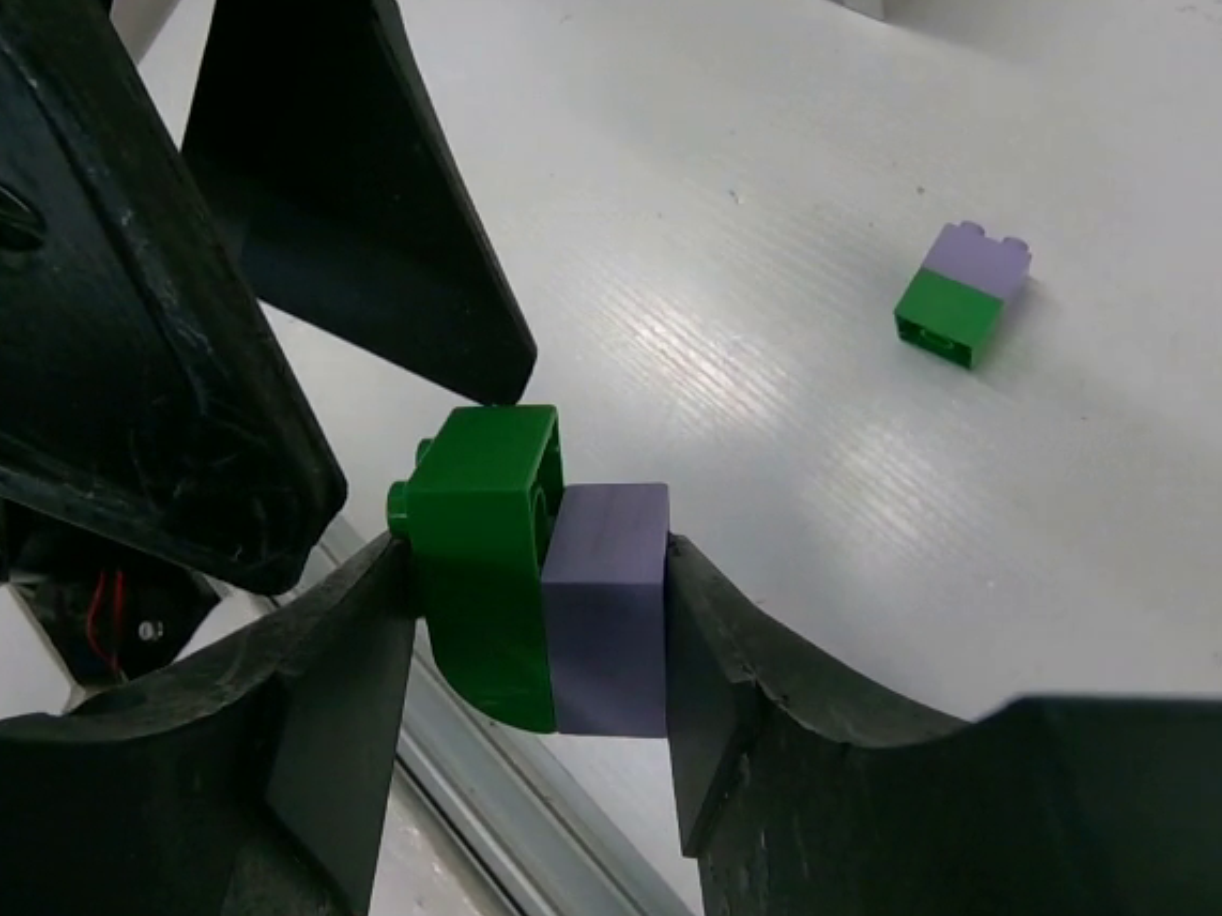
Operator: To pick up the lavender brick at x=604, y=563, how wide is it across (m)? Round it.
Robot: approx. 0.02 metres
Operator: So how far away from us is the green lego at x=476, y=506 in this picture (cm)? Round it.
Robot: approx. 12 centimetres
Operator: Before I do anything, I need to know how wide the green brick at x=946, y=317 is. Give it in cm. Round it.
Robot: approx. 3 centimetres
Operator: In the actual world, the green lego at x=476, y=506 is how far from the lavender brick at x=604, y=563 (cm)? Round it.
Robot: approx. 2 centimetres
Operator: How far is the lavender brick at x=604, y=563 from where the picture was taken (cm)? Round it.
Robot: approx. 13 centimetres
